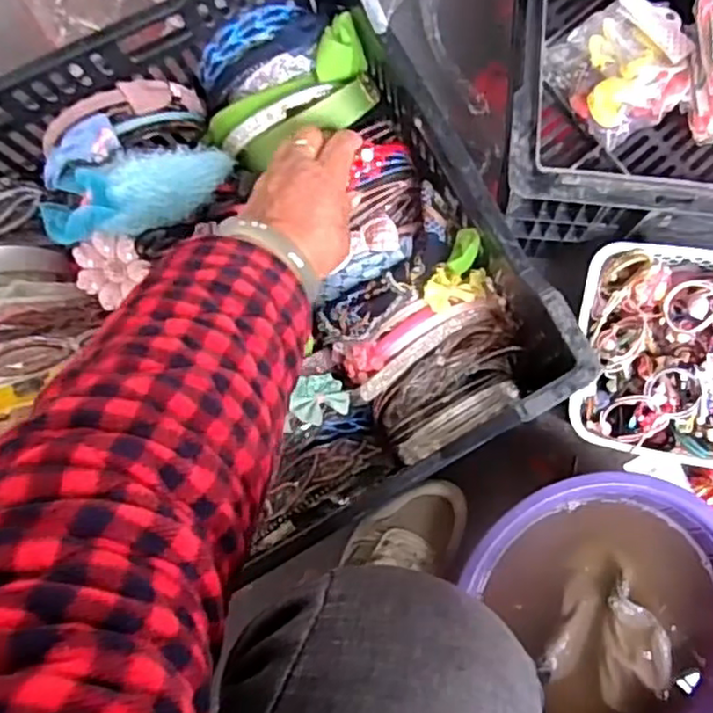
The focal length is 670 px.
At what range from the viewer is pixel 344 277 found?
1.865ft

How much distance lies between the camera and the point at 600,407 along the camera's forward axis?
0.590 meters

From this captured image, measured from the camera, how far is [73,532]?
0.834 ft

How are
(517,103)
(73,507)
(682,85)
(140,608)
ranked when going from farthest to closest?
(517,103)
(682,85)
(73,507)
(140,608)

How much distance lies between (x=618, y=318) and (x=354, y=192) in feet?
0.879

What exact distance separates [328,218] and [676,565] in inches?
18.07

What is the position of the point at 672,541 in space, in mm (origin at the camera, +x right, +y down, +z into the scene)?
(317, 185, 602)

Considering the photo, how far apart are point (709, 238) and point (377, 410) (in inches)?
14.48

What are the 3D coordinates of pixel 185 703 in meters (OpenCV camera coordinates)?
(-0.049, 0.109, 0.221)

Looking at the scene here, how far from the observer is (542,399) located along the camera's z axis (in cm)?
44.8

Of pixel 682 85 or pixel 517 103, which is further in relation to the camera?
pixel 517 103

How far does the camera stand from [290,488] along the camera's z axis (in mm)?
546

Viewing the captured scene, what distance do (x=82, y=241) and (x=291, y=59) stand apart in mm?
212

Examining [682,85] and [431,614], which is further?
[682,85]

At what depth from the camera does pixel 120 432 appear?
11.91 inches

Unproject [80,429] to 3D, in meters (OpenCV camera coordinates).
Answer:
(-0.102, 0.031, 0.300)

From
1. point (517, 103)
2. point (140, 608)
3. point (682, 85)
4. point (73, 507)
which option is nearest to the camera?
point (140, 608)

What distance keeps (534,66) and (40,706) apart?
52.3 centimetres

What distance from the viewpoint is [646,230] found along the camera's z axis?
615 millimetres

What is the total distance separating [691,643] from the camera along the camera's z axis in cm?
57.3

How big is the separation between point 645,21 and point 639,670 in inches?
22.61

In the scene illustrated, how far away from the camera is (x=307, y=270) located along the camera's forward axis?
0.484 m
